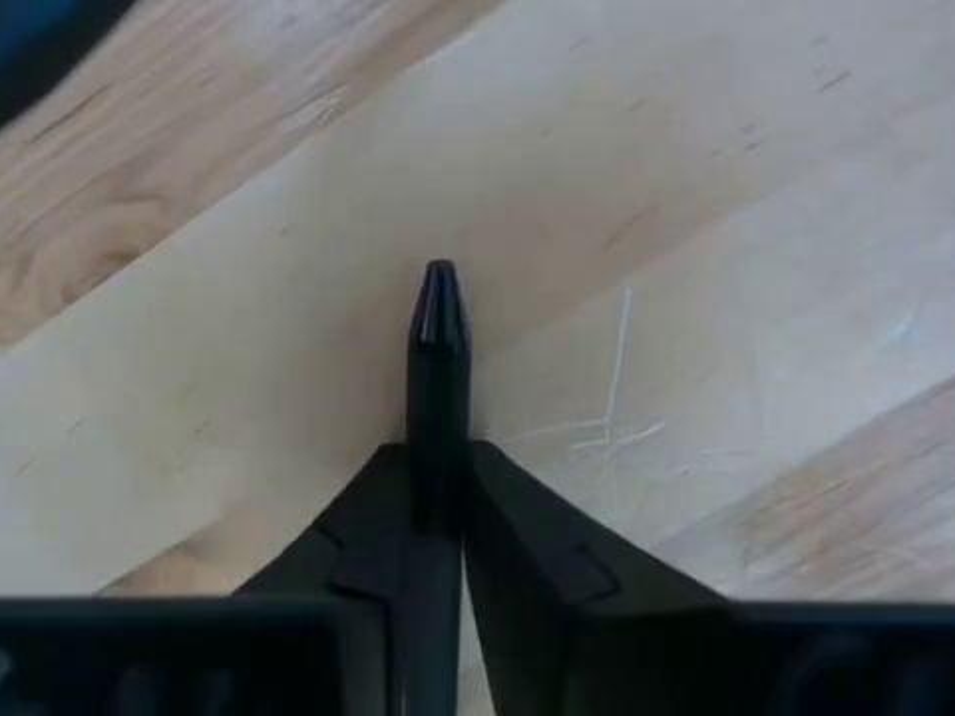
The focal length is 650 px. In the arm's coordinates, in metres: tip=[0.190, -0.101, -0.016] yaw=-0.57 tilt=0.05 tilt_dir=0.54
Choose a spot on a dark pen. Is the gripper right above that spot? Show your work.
Dark pen: at (436, 368)
Spot straight below the gripper: (442, 476)
Gap right in the image ≈ -0.002 m
Gap up in the image ≈ 0.022 m
Image right, in the arm's axes = (cos(yaw), sin(yaw)) = (cos(-0.57), sin(-0.57)) = (0.842, -0.540)
Image up, in the arm's axes = (-sin(yaw), cos(yaw)) = (0.540, 0.842)
Move = gap right * image right + gap up * image up = -0.002 * (0.842, -0.540) + 0.022 * (0.540, 0.842) = (0.010, 0.020) m
New position = tip + move = (0.190, -0.101) + (0.010, 0.020) = (0.200, -0.081) m
Length of the move = sqrt(0.010^2 + 0.020^2) = 0.022 m
Lined up (within 0.02 m)? 0.022 >= 0.02, so no
